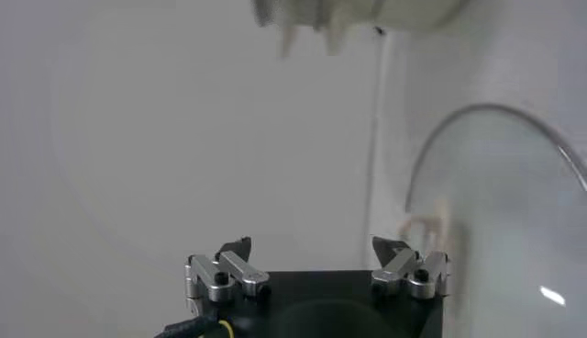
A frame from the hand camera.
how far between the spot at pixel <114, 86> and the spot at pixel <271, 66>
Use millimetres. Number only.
331
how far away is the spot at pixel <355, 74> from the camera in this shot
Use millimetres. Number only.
631
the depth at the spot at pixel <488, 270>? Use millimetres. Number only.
254
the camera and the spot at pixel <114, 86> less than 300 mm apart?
No.
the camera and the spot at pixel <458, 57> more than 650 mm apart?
No.
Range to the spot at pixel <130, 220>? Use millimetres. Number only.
647
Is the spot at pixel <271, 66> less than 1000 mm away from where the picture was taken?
Yes.
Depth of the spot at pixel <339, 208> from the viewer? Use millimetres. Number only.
650
